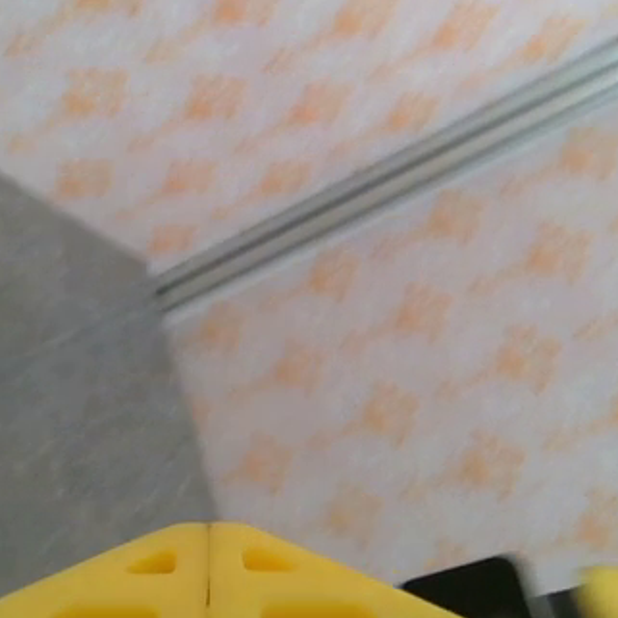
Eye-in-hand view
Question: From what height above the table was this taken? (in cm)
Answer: 27.1cm.

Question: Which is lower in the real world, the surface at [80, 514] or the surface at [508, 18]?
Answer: The surface at [80, 514].

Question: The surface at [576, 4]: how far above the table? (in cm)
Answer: 43.1cm.

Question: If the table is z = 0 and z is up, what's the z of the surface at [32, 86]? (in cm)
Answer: 7.2cm.

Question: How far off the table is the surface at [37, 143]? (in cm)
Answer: 3.7cm.

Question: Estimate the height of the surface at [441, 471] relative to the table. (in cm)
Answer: 17.9cm.

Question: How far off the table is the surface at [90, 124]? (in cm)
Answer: 7.7cm.

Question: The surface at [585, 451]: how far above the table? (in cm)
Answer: 28.8cm.

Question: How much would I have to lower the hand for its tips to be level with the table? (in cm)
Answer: 22.8cm.

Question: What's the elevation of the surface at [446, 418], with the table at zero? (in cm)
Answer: 20.0cm.

